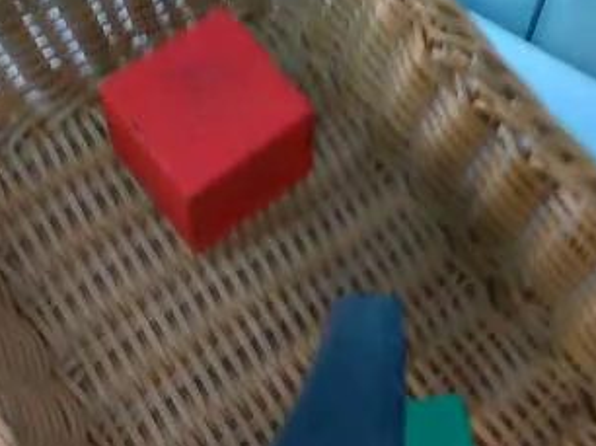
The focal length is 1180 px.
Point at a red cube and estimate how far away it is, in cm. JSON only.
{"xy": [207, 119], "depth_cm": 36.7}
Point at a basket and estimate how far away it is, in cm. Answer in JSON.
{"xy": [82, 353], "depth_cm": 38.1}
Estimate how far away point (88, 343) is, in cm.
38.4
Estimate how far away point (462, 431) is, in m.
0.33
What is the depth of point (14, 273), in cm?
39.2
